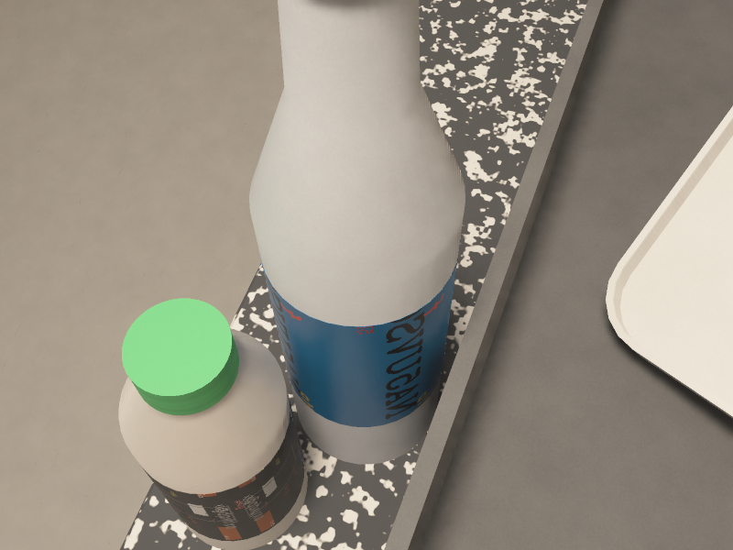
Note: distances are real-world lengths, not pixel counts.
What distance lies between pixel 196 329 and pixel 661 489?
0.198 m

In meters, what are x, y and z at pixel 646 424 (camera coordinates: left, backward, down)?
(-0.114, -0.324, 0.061)

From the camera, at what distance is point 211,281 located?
4.738 feet

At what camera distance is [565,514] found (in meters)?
0.306

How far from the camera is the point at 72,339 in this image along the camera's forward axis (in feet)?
4.545

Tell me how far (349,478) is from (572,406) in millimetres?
97

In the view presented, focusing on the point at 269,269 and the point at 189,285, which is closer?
the point at 269,269

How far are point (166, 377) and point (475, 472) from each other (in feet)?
0.493

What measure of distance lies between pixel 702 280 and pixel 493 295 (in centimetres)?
11.3

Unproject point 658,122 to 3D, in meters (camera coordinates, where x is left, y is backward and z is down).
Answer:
(-0.152, -0.413, -0.079)

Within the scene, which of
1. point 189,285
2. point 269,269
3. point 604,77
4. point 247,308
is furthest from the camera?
point 189,285

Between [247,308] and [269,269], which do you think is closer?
[269,269]

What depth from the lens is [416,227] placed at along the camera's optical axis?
0.655 feet

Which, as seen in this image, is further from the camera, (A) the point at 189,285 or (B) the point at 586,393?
(A) the point at 189,285

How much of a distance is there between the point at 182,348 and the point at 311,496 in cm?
12.2

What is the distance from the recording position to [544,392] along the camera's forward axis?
333 millimetres

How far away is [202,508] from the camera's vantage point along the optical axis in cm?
25.6

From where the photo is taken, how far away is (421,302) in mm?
224

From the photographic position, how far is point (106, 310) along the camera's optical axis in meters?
1.416

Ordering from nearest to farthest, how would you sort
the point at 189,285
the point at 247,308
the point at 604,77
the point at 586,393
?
the point at 586,393, the point at 247,308, the point at 604,77, the point at 189,285

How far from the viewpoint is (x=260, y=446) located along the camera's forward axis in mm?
238

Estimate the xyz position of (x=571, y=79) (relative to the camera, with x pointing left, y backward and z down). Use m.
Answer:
(-0.085, -0.331, -0.081)

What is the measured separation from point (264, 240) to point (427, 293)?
0.048 meters
